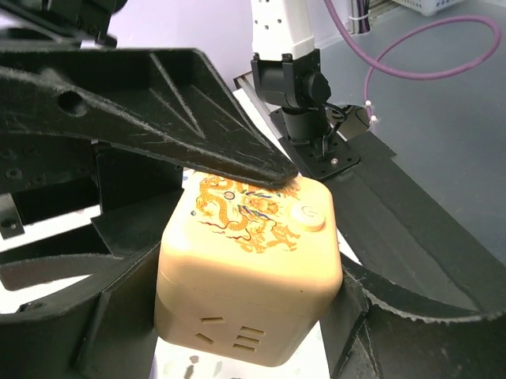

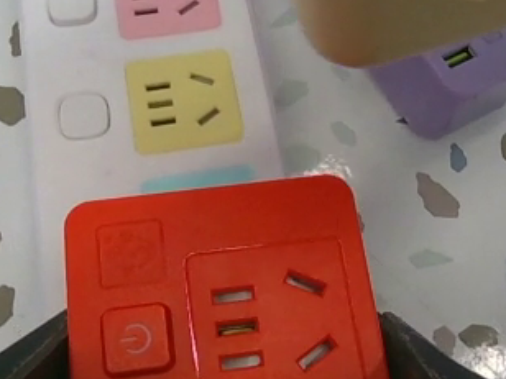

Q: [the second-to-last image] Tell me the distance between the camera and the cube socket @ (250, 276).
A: 8.7 centimeters
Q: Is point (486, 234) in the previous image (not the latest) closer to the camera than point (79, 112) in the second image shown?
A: no
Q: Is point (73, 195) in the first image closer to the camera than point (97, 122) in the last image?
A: yes
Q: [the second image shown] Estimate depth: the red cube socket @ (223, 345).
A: 11.7 centimeters
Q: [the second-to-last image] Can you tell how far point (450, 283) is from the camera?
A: 29.3 centimeters
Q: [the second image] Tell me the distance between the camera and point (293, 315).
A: 11.9 centimeters
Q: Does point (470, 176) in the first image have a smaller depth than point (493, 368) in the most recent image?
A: no
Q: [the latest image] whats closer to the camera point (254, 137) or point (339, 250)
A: point (339, 250)
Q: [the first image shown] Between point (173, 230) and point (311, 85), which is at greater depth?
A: point (311, 85)
